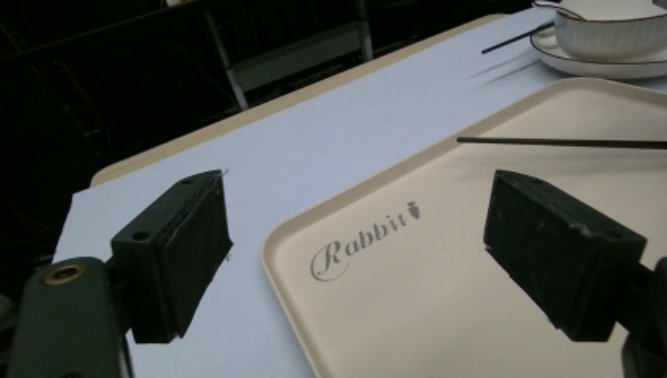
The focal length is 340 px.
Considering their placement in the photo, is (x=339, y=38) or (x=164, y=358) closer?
(x=164, y=358)

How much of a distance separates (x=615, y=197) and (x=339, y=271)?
0.683 ft

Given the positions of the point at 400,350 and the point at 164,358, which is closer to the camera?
the point at 400,350

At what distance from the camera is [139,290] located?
2.75 inches

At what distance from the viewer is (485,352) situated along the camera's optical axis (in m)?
0.18

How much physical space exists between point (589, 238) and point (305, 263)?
0.21m

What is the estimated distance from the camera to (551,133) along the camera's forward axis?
0.32 metres

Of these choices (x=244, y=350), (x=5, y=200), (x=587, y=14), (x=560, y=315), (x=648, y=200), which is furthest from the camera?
(x=5, y=200)

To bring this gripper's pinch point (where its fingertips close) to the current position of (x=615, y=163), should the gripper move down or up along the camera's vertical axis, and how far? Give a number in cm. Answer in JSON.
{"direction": "up", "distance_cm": 2.3}

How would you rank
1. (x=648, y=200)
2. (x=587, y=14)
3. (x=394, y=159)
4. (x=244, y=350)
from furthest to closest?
(x=587, y=14) → (x=394, y=159) → (x=648, y=200) → (x=244, y=350)

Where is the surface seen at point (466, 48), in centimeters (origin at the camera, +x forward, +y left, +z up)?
(52.6, -20.5, 21.9)

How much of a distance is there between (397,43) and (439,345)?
1.71m

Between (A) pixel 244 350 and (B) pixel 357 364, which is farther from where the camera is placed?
(A) pixel 244 350

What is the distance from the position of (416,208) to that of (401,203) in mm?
13

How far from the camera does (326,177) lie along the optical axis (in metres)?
0.34

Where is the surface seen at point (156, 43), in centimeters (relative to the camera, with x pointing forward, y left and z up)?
(145.0, 75.8, 62.4)

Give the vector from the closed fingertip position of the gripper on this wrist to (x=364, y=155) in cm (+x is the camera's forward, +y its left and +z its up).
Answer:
(24.6, -2.2, 3.8)

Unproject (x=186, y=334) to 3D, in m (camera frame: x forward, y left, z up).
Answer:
(0.234, 0.102, -0.100)

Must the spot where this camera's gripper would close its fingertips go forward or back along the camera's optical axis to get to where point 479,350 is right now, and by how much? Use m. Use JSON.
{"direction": "forward", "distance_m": 0.074}

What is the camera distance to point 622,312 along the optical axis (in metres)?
0.07

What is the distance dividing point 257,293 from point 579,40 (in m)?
0.40

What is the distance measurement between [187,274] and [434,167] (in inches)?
10.69

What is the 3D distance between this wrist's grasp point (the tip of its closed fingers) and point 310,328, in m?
0.14

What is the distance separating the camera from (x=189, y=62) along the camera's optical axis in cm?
155.0

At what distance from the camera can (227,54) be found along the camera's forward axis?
1.57m

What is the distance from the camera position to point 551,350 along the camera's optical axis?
0.18 m

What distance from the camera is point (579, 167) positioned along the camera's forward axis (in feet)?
0.91
